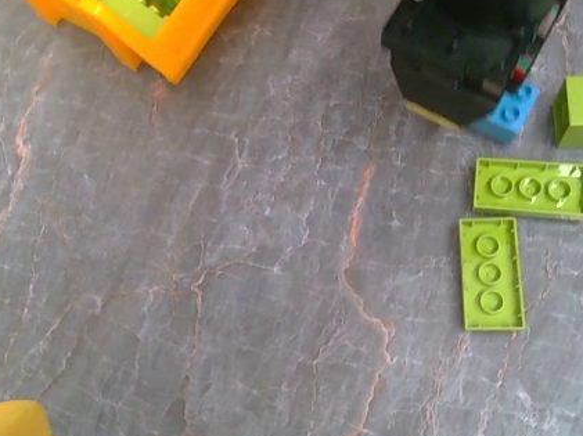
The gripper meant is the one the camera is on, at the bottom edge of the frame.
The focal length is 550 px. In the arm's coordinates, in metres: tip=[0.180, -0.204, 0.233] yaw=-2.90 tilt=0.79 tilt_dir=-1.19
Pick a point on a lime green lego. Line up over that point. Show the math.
Lime green lego: at (489, 241)
Where the gripper would land: (379, 415)
Offset right in the image ≈ 0.069 m
Offset up in the image ≈ 0.095 m
Image right, in the arm's axes = (cos(yaw), sin(yaw)) = (cos(-2.90), sin(-2.90)) = (-0.971, -0.239)
Image up, in the arm's axes = (-sin(yaw), cos(yaw)) = (0.239, -0.971)
Move = offset right × image right + offset up × image up = 0.069 × (-0.971, -0.239) + 0.095 × (0.239, -0.971) = (-0.044, -0.109) m
New position = tip + move = (0.180, -0.204) + (-0.044, -0.109) = (0.136, -0.313) m
Distance to move = √((-0.044)² + (-0.109)²) = 0.118 m
Lined up to begin with (within 0.02 m)? 0.118 ≥ 0.02, so no
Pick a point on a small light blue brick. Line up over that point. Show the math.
Small light blue brick: at (501, 126)
Where the gripper would land: (379, 415)
Offset right in the image ≈ 0.081 m
Offset up in the image ≈ 0.160 m
Image right, in the arm's axes = (cos(yaw), sin(yaw)) = (cos(-2.90), sin(-2.90)) = (-0.971, -0.239)
Image up, in the arm's axes = (-sin(yaw), cos(yaw)) = (0.239, -0.971)
Move = offset right × image right + offset up × image up = 0.081 × (-0.971, -0.239) + 0.160 × (0.239, -0.971) = (-0.040, -0.175) m
New position = tip + move = (0.180, -0.204) + (-0.040, -0.175) = (0.140, -0.379) m
Distance to move = √((-0.040)² + (-0.175)²) = 0.180 m
Lined up to begin with (within 0.02 m)? 0.180 ≥ 0.02, so no
